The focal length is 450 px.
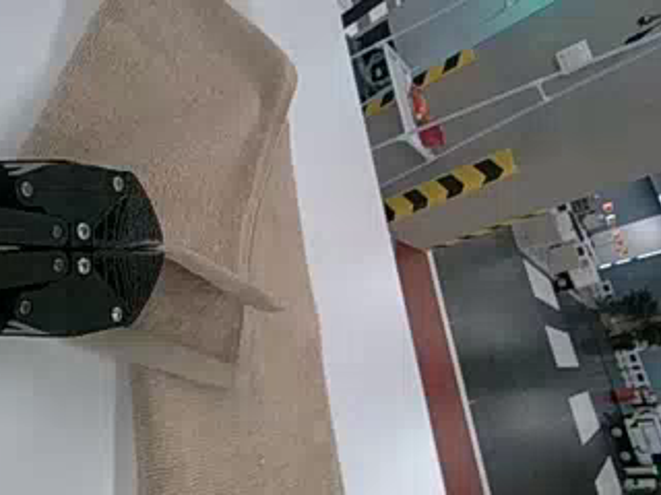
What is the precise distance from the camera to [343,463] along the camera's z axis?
1.192 feet

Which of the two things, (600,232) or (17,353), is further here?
(600,232)

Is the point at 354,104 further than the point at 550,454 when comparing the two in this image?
No

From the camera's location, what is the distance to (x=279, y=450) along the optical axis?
0.990 ft

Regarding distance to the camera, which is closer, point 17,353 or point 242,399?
point 17,353

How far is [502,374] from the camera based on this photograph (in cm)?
384.9

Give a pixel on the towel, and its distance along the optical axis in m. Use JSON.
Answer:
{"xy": [178, 104], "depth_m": 0.329}

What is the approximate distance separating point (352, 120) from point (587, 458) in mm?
6610

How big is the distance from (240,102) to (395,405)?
0.33 metres

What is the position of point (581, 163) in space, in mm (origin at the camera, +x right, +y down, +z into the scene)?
(1193, -399, 2171)

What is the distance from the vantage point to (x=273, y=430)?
11.95 inches

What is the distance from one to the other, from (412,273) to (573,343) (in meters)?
6.43

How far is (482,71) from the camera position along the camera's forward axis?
7.351 feet

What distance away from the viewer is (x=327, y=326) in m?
0.41

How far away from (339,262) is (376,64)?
2458mm

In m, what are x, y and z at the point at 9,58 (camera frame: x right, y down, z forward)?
(-0.191, -0.113, 0.256)

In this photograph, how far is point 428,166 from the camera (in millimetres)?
2266

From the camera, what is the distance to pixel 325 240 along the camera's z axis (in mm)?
452
